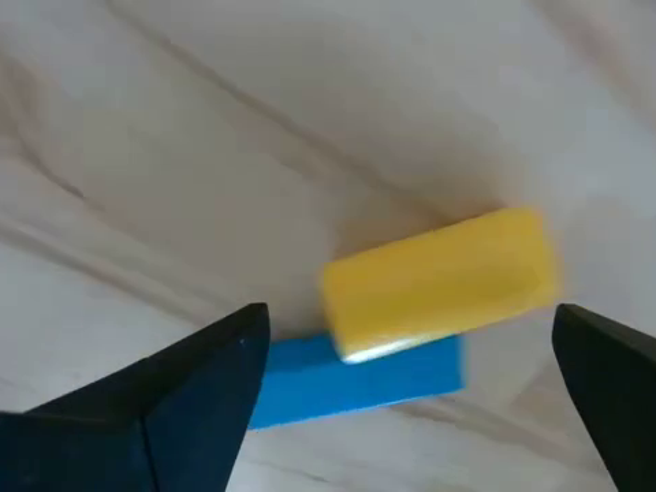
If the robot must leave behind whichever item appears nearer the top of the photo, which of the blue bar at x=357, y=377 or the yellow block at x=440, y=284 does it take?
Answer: the blue bar
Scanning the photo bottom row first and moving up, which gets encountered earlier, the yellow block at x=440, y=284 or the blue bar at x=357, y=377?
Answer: the blue bar
